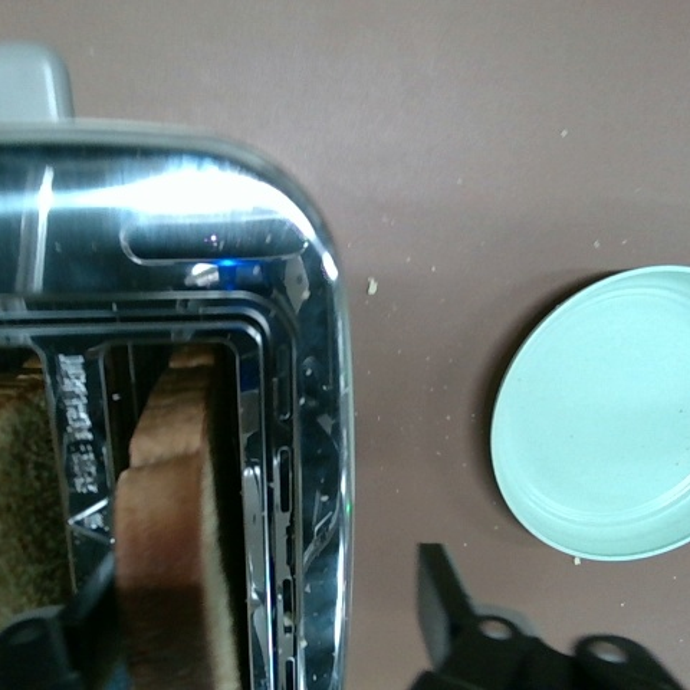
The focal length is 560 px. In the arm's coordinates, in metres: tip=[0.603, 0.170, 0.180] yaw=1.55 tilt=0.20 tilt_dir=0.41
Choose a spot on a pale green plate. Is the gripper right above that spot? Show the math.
Pale green plate: at (634, 410)
Where the gripper would land: (280, 554)
Offset right in the image ≈ 0.240 m
Offset up in the image ≈ -0.035 m (measured in the arm's xy plane; from this camera angle, the point appears above the landing spot)
Image right, in the arm's axes = (cos(yaw), sin(yaw)) = (cos(1.55), sin(1.55)) = (0.021, 1.000)
Image up, in the arm's axes = (-sin(yaw), cos(yaw)) = (-1.000, 0.021)
Move = offset right × image right + offset up × image up = 0.240 × (0.021, 1.000) + (-0.035) × (-1.000, 0.021) = (0.040, 0.239) m
New position = tip + move = (0.603, 0.170) + (0.040, 0.239) = (0.643, 0.409) m
Length of the move = √(0.040² + 0.239²) = 0.242 m
Lined up (within 0.02 m)? 0.242 ≥ 0.02, so no
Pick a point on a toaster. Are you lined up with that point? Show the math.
Toaster: at (210, 187)
Where the gripper would land: (280, 554)
Offset right in the image ≈ -0.014 m
Offset up in the image ≈ 0.107 m
Image right, in the arm's axes = (cos(yaw), sin(yaw)) = (cos(1.55), sin(1.55)) = (0.021, 1.000)
Image up, in the arm's axes = (-sin(yaw), cos(yaw)) = (-1.000, 0.021)
Move = offset right × image right + offset up × image up = -0.014 × (0.021, 1.000) + 0.107 × (-1.000, 0.021) = (-0.107, -0.012) m
New position = tip + move = (0.603, 0.170) + (-0.107, -0.012) = (0.496, 0.158) m
Length of the move = √((-0.107)² + (-0.012)²) = 0.108 m
Lined up (within 0.02 m)? 0.108 ≥ 0.02, so no
